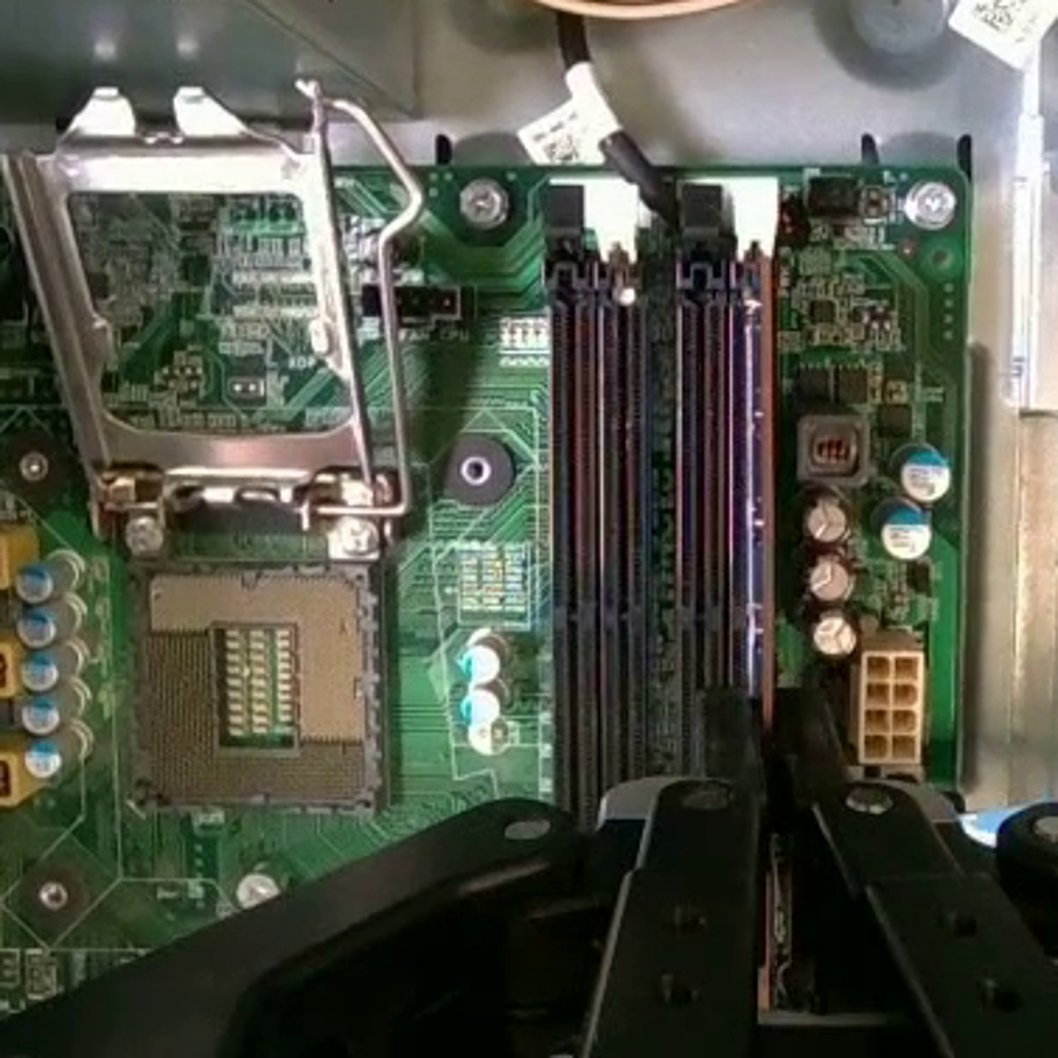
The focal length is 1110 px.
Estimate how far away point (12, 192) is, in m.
0.16
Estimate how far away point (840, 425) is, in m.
0.17
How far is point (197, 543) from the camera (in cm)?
18.3
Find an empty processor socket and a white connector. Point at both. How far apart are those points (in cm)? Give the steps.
Empty processor socket: at (251, 674), depth: about 18.6 cm
White connector: at (888, 711), depth: about 17.3 cm
Gap in the image plane: about 10.5 cm
Depth gap = 18.6 - 17.3 = 1.3 cm
Straight-line distance = sqrt(gap in the image plane^2 + depth gap^2) = sqrt(10.5^2 + 1.3^2) = 10.6 cm
